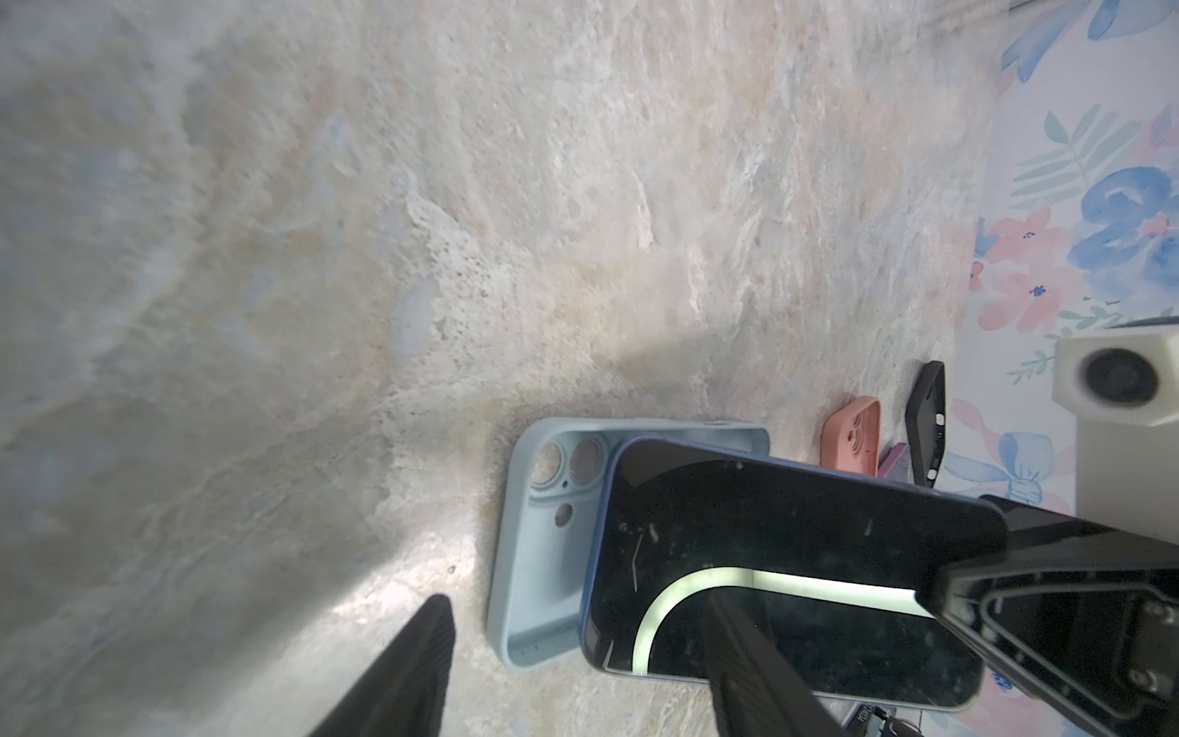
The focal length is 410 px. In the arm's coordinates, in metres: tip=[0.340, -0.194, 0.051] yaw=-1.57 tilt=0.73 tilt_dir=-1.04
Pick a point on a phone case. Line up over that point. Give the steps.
Phone case: pixel (554, 479)
Going straight down, the gripper lands at: (496, 545)
Gap right in the image ~ 0.023 m
Gap up in the image ~ 0.013 m
Image right, in the arm's axes = (cos(yaw), sin(yaw)) = (cos(-1.57), sin(-1.57)) = (0.001, -1.000)
Image up, in the arm's axes = (-sin(yaw), cos(yaw)) = (1.000, 0.001)
Move = gap right * image right + gap up * image up = 0.023 * (0.001, -1.000) + 0.013 * (1.000, 0.001) = (0.013, -0.023) m
New position = tip + move = (0.340, -0.194) + (0.013, -0.023) = (0.353, -0.217) m
Length of the move = sqrt(0.013**2 + (-0.023)**2) = 0.026 m
Lined up already (within 0.02 m)? 0.026 >= 0.02, so no
